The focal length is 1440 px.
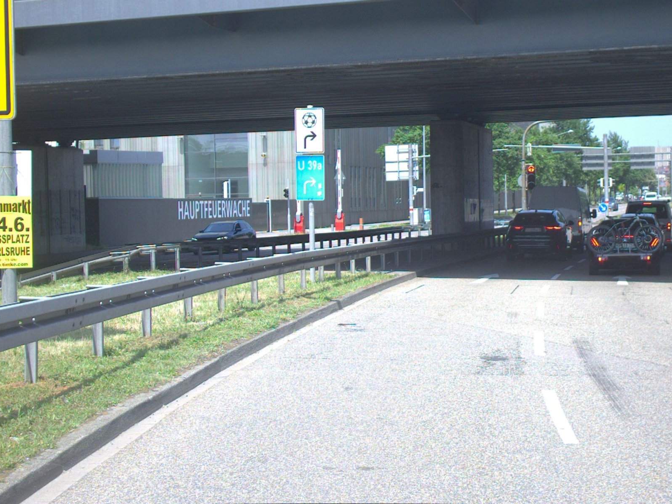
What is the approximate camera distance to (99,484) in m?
8.49

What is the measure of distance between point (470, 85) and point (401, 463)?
1199 inches

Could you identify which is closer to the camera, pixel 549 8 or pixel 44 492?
pixel 44 492

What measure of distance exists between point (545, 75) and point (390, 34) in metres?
5.31

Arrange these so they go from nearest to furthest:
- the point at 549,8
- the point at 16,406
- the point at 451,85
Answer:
the point at 16,406 < the point at 549,8 < the point at 451,85

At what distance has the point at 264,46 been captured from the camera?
34.7 metres

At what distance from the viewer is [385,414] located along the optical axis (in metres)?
11.5

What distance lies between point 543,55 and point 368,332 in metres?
14.1

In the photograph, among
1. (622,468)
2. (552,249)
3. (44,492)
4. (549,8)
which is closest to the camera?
(44,492)

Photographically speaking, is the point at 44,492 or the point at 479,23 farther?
the point at 479,23

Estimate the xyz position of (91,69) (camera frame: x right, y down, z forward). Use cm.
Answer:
(-624, -461, 3667)

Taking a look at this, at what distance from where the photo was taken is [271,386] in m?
13.4

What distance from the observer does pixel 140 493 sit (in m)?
8.21

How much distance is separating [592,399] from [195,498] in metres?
5.73

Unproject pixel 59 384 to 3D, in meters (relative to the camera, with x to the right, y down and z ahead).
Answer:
(-2.28, 1.09, 11.86)

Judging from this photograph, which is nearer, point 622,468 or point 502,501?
point 502,501

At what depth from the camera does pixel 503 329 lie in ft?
65.4

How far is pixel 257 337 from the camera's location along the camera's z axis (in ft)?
54.1

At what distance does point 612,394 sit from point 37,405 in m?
5.29

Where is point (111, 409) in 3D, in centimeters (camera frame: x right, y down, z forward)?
(-167, 115, 1065)

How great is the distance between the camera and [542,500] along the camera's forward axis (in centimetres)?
815

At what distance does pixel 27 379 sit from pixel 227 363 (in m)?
2.57

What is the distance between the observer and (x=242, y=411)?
11.6m
